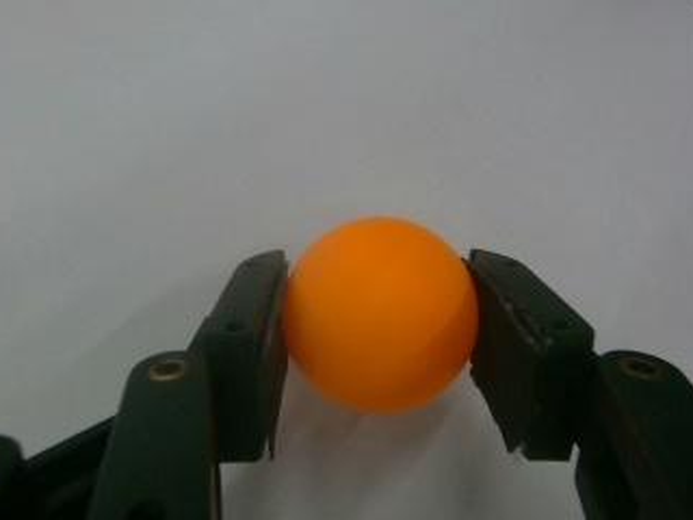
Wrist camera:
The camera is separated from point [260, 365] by 71 mm.
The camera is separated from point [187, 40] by 182 mm.
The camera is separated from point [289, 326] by 80 mm.
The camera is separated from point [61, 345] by 113 mm.
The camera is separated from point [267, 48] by 187 mm.
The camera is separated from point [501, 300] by 78 mm.
